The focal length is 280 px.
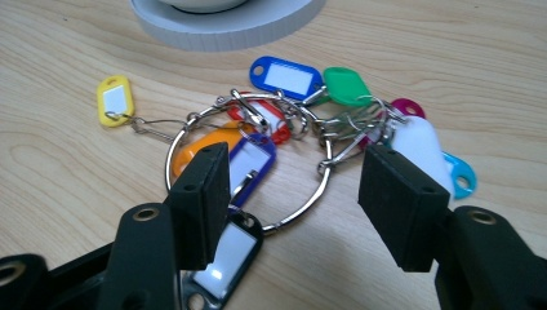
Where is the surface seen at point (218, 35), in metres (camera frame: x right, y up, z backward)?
(-0.038, 0.082, -0.193)

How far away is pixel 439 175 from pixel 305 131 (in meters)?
0.069

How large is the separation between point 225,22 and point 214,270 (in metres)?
0.164

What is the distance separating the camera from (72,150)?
164 millimetres

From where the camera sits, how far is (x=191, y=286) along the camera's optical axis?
0.115m

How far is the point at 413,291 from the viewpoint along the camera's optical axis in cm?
11.5

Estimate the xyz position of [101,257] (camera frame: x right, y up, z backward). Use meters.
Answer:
(-0.040, -0.024, -0.064)

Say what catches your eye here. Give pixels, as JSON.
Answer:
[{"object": "metal key ring", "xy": [328, 171]}]

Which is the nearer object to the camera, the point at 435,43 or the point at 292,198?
the point at 292,198

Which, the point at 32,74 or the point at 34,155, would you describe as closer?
the point at 34,155

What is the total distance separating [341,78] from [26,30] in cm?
26.5

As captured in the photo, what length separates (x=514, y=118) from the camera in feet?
0.514

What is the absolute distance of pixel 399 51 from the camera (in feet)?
0.630

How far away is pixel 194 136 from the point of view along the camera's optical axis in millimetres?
165

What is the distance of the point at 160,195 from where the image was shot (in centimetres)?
14.5

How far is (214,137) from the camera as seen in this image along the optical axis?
15.5cm

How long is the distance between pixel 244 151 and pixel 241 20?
0.352 ft

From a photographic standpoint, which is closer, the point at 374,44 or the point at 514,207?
the point at 514,207
